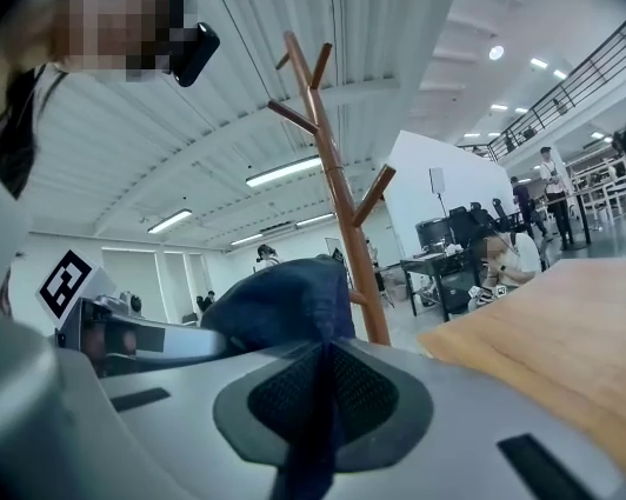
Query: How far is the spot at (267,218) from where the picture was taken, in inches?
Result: Roughly 203.3 inches.
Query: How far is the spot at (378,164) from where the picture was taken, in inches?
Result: Roughly 125.1 inches.
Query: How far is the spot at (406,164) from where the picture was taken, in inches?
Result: Roughly 128.6 inches.
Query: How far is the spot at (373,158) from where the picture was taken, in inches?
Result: Roughly 129.5 inches.
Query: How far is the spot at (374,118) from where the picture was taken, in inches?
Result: Roughly 86.7 inches.
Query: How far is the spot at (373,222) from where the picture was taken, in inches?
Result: Roughly 236.1 inches.
